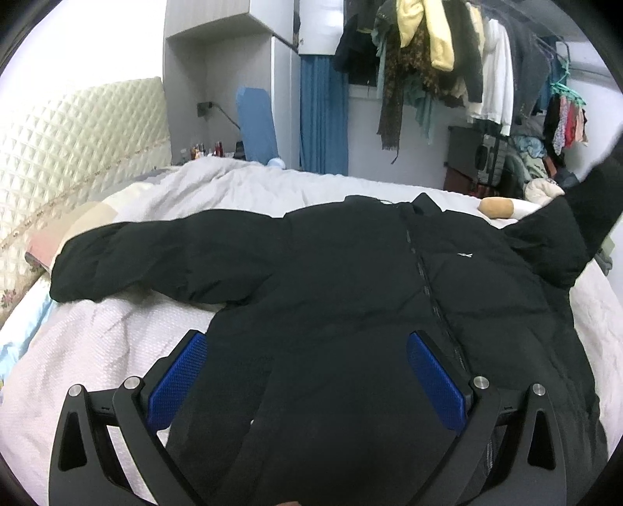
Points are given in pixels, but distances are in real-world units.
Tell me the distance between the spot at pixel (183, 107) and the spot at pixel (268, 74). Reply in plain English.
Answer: My estimate is 49.9 cm.
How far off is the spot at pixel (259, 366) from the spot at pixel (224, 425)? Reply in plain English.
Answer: My estimate is 7.4 cm.
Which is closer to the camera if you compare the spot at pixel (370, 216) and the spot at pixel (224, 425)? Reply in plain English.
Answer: The spot at pixel (224, 425), by the look of it.
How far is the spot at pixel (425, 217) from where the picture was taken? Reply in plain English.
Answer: About 46.2 cm.
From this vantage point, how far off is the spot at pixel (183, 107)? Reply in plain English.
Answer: 98.4 cm.
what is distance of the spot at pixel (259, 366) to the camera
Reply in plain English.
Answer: About 22.8 cm from the camera.
